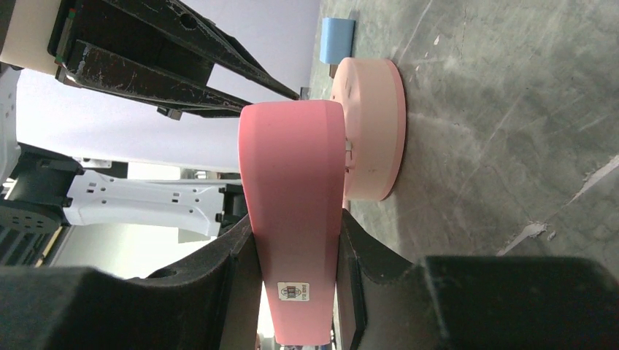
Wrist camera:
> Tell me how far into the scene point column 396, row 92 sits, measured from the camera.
approximately 18.7 centimeters
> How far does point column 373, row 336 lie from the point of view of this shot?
approximately 6.2 centimeters
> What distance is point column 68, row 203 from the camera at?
approximately 41.3 centimeters
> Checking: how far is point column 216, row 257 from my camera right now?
approximately 8.5 centimeters
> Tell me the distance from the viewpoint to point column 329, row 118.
approximately 9.5 centimeters
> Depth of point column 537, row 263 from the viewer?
approximately 3.4 centimeters
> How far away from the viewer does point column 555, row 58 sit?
approximately 9.0 centimeters
